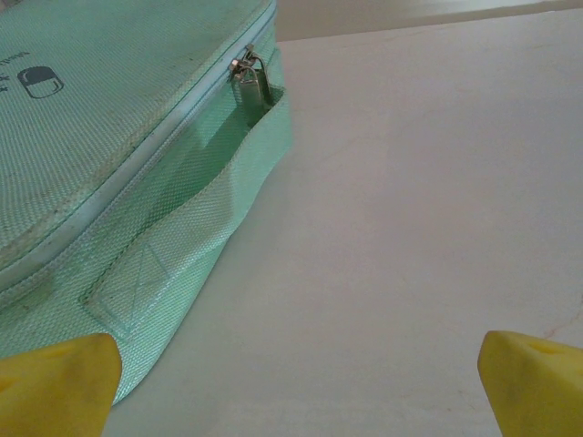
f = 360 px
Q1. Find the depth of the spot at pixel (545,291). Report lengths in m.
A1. The range from the camera to the spot at pixel (545,291) is 0.165 m.

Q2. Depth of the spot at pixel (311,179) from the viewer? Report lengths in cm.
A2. Along the camera's viewing axis, the spot at pixel (311,179) is 23.7 cm out.

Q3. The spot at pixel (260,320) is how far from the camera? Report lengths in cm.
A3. Along the camera's viewing axis, the spot at pixel (260,320) is 17.6 cm out.

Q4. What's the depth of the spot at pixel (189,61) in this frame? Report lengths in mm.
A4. The spot at pixel (189,61) sits 166 mm from the camera.

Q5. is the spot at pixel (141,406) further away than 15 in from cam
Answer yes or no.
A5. no

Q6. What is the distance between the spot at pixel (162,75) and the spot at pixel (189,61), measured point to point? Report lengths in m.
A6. The segment joining the spot at pixel (162,75) and the spot at pixel (189,61) has a length of 0.015 m.

